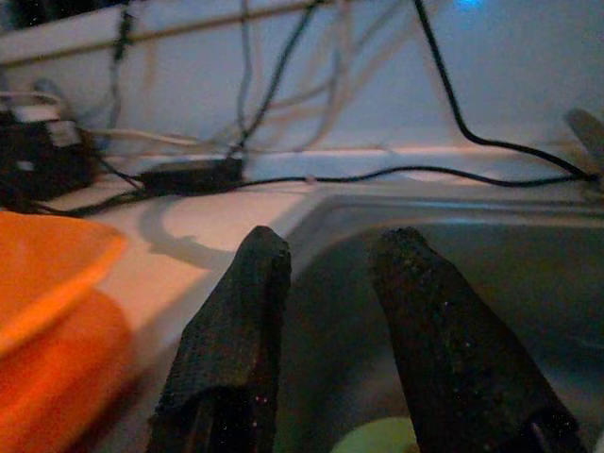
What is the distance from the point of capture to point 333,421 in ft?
1.045

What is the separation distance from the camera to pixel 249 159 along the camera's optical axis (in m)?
0.497

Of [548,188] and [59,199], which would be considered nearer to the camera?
[548,188]

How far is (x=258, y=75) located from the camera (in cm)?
44.3

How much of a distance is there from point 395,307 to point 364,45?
0.365 metres

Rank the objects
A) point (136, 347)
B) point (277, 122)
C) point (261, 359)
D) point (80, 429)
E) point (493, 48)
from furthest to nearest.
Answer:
point (277, 122) → point (493, 48) → point (136, 347) → point (80, 429) → point (261, 359)

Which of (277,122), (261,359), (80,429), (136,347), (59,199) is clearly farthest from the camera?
(59,199)

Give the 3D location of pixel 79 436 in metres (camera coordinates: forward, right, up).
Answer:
(0.154, -0.091, -0.088)

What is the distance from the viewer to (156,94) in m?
0.523

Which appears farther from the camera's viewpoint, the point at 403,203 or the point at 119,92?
the point at 119,92

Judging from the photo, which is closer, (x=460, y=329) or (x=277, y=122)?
(x=460, y=329)

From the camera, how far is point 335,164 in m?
0.458

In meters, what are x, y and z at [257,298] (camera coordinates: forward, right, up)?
(0.069, -0.008, -0.014)

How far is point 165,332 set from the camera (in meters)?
0.229

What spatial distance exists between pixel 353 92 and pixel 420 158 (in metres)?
0.104

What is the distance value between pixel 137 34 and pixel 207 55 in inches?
4.17

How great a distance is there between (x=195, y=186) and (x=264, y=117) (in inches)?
4.92

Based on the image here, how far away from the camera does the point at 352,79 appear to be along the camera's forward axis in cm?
40.8

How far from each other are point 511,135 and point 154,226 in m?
0.377

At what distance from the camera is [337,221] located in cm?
36.3

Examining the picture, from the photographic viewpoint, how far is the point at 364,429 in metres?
0.329

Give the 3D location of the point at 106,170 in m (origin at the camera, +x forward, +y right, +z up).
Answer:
(0.612, -0.317, 0.085)

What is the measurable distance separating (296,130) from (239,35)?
0.126 metres
